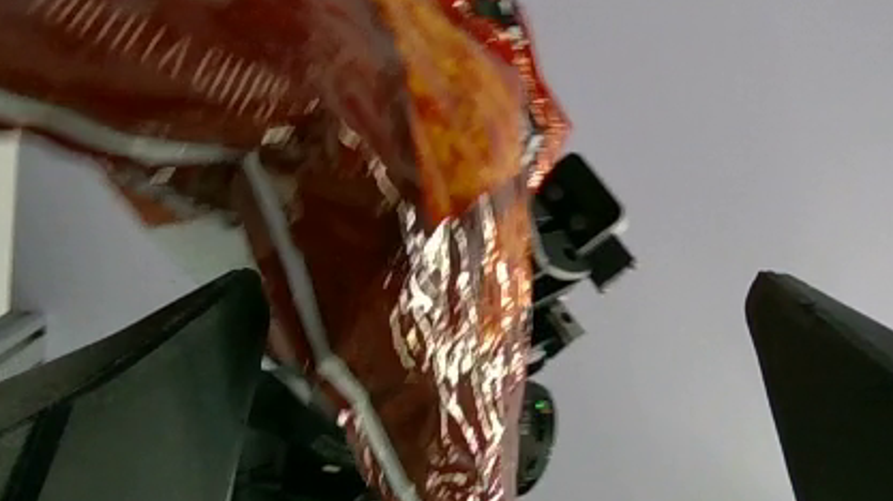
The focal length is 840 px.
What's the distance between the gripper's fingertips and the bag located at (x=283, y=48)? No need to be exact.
Distance is 2 inches.
